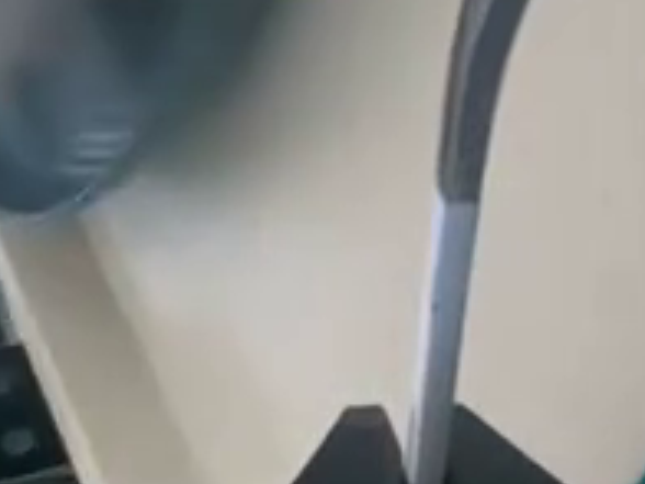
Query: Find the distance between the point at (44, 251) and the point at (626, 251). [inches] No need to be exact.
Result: 7 inches
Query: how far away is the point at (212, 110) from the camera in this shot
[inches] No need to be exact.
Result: 10 inches
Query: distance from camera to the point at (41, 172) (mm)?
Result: 267 millimetres
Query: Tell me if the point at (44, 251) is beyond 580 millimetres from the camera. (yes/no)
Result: No
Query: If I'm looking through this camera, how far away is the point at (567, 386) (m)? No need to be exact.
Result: 0.17 metres
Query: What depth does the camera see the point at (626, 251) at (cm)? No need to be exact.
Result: 16 centimetres
